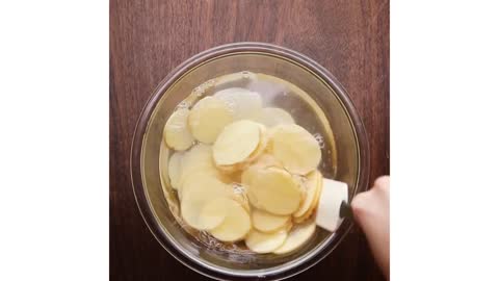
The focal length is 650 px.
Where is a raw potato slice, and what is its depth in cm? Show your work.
Pixel: (273, 190)
Edge pixels: (243, 176), (298, 203)
Apparent span = sqrt((298 - 243)^2 + (203 - 176)^2) = 61 px
Physical span: about 6.2 cm
Depth = focal length * physical span / apparent span = 650 * 6.2 / 61 = 66.1 cm
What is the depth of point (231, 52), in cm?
68.4
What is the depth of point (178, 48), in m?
0.693
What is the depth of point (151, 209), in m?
0.672
